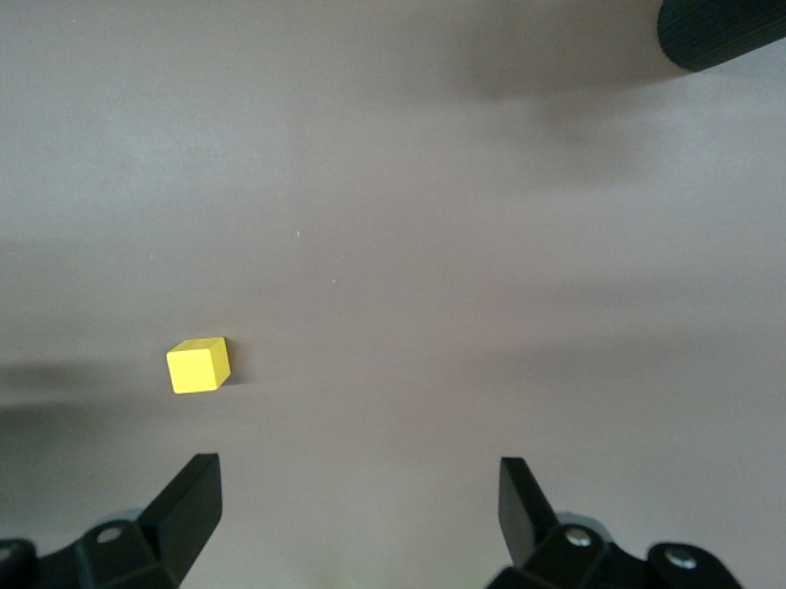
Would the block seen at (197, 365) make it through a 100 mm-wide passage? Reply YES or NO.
YES
